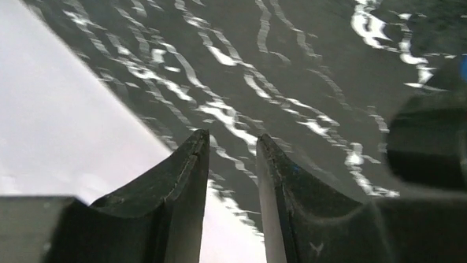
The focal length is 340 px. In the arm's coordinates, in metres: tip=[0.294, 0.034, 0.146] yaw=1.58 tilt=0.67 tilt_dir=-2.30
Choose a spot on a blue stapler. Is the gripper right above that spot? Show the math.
Blue stapler: pixel (466, 146)
Going straight down, the gripper lands at: (323, 55)
Gap right in the picture ~ 0.078 m
Gap up in the picture ~ 0.037 m, after correcting for the viewing angle (in raw pixels, the point is below the landing spot)
Picture right, in the arm's axes = (cos(yaw), sin(yaw)) = (cos(1.58), sin(1.58)) = (-0.009, 1.000)
Picture up, in the arm's axes = (-sin(yaw), cos(yaw)) = (-1.000, -0.009)
Move = gap right * picture right + gap up * picture up = 0.078 * (-0.009, 1.000) + 0.037 * (-1.000, -0.009) = (-0.038, 0.078) m
Goal = tip + move = (0.294, 0.034) + (-0.038, 0.078) = (0.256, 0.112) m
Distance to move = sqrt((-0.038)**2 + 0.078**2) = 0.087 m
Lined up (within 0.02 m)? 0.087 >= 0.02, so no
